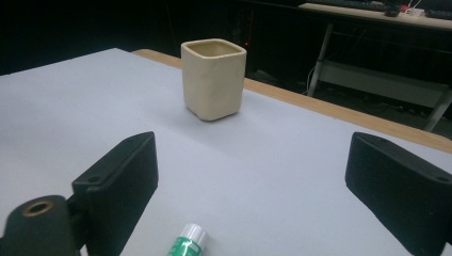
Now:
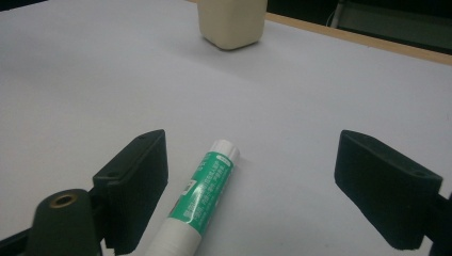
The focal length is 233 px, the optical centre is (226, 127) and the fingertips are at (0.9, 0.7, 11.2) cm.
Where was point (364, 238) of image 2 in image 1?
out of view
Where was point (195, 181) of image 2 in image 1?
out of view
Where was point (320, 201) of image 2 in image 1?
out of view
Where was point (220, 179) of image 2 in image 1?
out of view
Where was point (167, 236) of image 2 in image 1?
out of view
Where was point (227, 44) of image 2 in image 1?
[208, 115]
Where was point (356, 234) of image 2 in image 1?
out of view
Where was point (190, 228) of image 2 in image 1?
out of view
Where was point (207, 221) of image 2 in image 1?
out of view
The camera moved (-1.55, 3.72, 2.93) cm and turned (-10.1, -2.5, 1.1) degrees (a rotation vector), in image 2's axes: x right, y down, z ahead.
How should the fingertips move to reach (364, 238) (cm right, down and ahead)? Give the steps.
Same point in image 1: out of view, so can't triangulate
Depth ~ 15.4 cm
Right of the camera = (x - centre x) * depth / focal length = (364 - 226) * 15.4 / 233 = 9.1 cm
Down from the camera = (y - centre y) * depth / focal length = (238 - 127) * 15.4 / 233 = 7.3 cm
Offset = (right, down, depth) - fingertips = (9.1, 7.3, 15.4) - (0.9, 0.7, 11.2) = (8.2, 6.6, 4.2) cm
Is that point where the fingertips would close? no
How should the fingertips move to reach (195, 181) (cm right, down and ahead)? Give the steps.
Same point in image 1: out of view, so can't triangulate
Depth ~ 15.5 cm
Right of the camera = (x - centre x) * depth / focal length = (195 - 226) * 15.5 / 233 = -2.1 cm
Down from the camera = (y - centre y) * depth / focal length = (181 - 127) * 15.5 / 233 = 3.6 cm
Offset = (right, down, depth) - fingertips = (-2.1, 3.6, 15.5) - (0.9, 0.7, 11.2) = (-3.0, 2.9, 4.3) cm
Is that point where the fingertips would close? no
